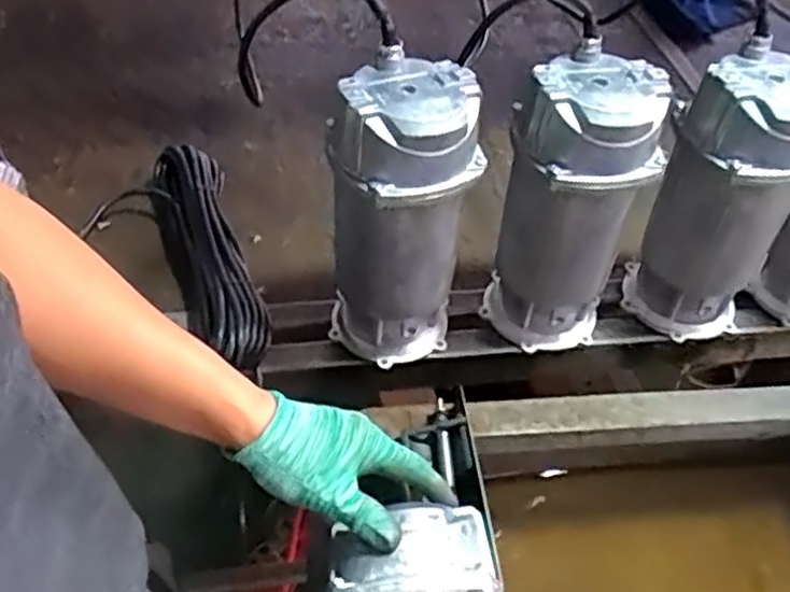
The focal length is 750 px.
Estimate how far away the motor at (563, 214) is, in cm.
75.3
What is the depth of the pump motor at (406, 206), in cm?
73.0
